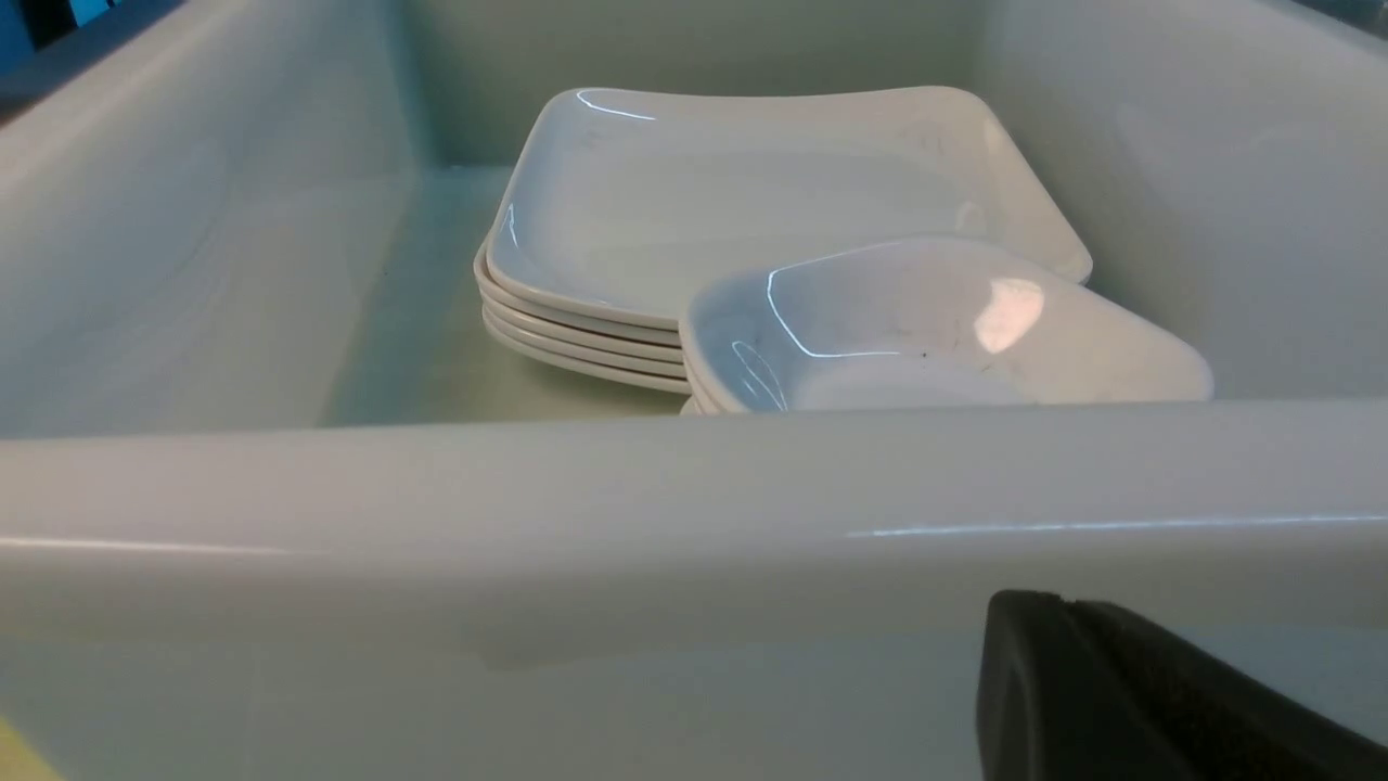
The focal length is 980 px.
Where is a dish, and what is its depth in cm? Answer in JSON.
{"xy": [677, 191], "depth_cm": 47.0}
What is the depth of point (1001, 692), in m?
0.106
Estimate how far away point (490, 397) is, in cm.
39.4
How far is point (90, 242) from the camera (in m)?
0.245
